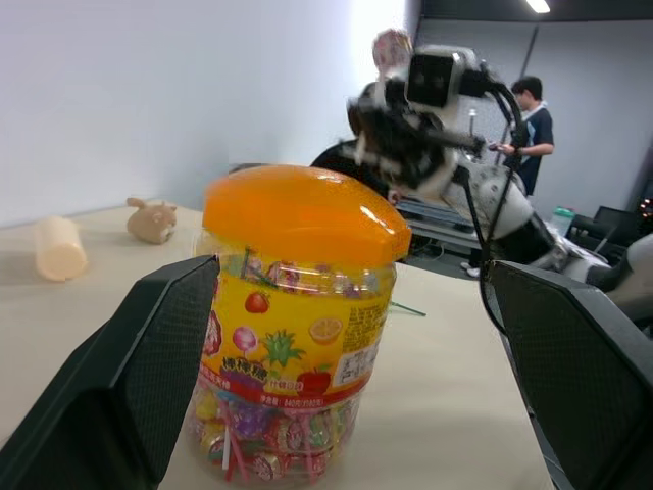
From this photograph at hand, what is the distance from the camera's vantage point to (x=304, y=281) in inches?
8.61

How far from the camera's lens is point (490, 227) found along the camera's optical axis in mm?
371

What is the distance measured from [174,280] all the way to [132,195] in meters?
0.818

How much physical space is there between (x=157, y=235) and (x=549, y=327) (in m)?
0.665

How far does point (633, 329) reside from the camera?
0.065 m

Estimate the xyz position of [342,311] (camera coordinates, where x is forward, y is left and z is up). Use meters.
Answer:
(0.224, -0.009, -0.036)

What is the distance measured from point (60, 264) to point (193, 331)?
1.605ft

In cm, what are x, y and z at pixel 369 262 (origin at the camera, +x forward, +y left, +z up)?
(21.9, -2.4, -0.9)

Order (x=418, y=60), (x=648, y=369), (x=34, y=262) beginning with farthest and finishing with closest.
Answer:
(x=34, y=262), (x=418, y=60), (x=648, y=369)

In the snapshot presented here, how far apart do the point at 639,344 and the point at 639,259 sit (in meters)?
0.396

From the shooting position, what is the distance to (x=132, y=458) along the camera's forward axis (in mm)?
63

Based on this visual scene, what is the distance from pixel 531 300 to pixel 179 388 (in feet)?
0.238

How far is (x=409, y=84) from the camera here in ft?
1.015

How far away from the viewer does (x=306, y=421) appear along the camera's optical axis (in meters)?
0.246

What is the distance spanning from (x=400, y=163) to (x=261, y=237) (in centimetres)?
15.8

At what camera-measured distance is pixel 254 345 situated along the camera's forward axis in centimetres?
23.2

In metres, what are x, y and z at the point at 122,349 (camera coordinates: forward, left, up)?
(0.060, 0.031, -0.016)

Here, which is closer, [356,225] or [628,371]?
[628,371]

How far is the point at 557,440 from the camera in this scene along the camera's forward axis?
7.3 centimetres

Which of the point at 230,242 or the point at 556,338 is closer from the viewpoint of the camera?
the point at 556,338

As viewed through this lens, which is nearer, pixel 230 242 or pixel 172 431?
pixel 172 431

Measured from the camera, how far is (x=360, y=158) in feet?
1.131

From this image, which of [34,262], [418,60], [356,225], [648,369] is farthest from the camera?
[34,262]
